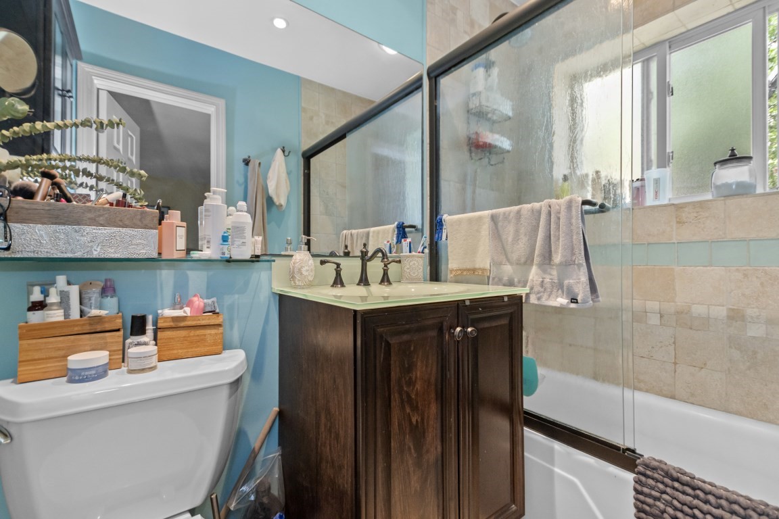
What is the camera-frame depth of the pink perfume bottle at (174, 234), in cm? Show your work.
Edges: (172, 209), (172, 258)
Physical size parallel to the image plane ≈ 13.3 cm
Size in the image = 258 - 209 = 49 px
Focal length ≈ 320 px
Depth = focal length × physical size / size in the image = 320 × 13.3 / 49 = 86.9 cm
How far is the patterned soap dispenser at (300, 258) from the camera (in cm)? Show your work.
Edges: (302, 235), (302, 287)
Physical size parallel to the image plane ≈ 18.2 cm
Size in the image = 287 - 235 = 52 px
Depth = focal length × physical size / size in the image = 320 × 18.2 / 52 = 112.0 cm
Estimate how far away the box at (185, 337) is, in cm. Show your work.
Edges: (155, 341), (223, 337)
Physical size parallel to the image plane ≈ 17.9 cm
Size in the image = √((223 - 155)² + (341 - 337)²) = 68 px
Depth = focal length × physical size / size in the image = 320 × 17.9 / 68 = 84.2 cm
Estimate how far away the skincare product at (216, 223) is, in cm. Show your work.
Edges: (215, 188), (215, 258)
Physical size parallel to the image plane ≈ 20.8 cm
Size in the image = 258 - 188 = 70 px
Depth = focal length × physical size / size in the image = 320 × 20.8 / 70 = 95.1 cm
